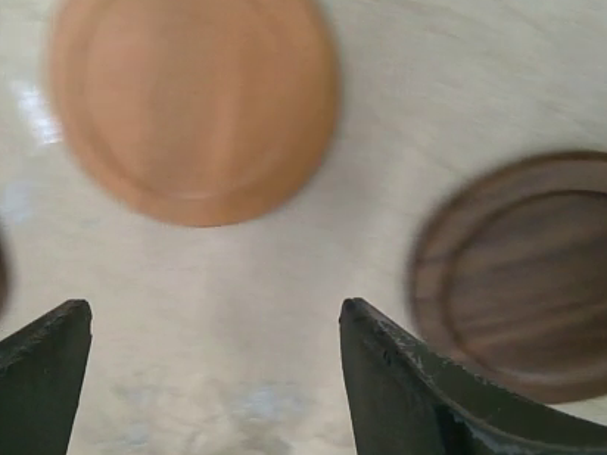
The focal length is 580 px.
Would shoving the round dark brown coaster near (560, 273) leftward bring it closer to the middle of the picture? Answer: Yes
To shove the round dark brown coaster near (560, 273) toward the middle of the image, which side of it do you press on, right or left? Answer: Right
